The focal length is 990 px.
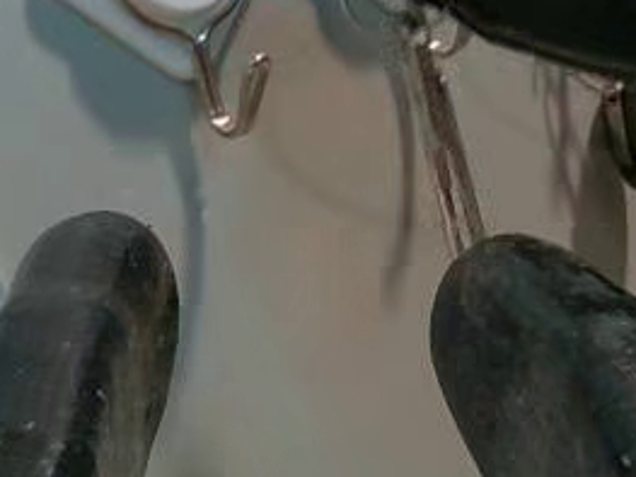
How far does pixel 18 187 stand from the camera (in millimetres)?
163

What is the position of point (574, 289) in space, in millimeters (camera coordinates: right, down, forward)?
(21, 4, 84)

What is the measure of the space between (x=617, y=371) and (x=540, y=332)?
10mm

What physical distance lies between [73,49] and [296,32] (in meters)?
0.049

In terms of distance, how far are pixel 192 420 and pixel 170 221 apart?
0.038m

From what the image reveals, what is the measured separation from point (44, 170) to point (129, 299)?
0.292 ft

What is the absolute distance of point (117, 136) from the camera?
17.3cm

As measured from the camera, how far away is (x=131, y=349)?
78 mm

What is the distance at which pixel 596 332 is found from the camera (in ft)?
0.251

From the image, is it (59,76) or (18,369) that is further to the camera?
(59,76)

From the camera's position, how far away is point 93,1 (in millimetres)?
165

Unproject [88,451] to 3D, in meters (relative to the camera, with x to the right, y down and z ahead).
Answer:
(-0.015, 0.014, 0.064)

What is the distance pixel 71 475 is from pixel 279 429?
0.458 ft

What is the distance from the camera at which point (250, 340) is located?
19.3cm

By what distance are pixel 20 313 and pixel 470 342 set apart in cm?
4.3

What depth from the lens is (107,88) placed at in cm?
17.1

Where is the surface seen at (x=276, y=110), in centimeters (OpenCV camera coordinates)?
(-0.8, -2.6, 19.5)

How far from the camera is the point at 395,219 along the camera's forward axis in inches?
8.53

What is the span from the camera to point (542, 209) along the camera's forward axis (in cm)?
24.9
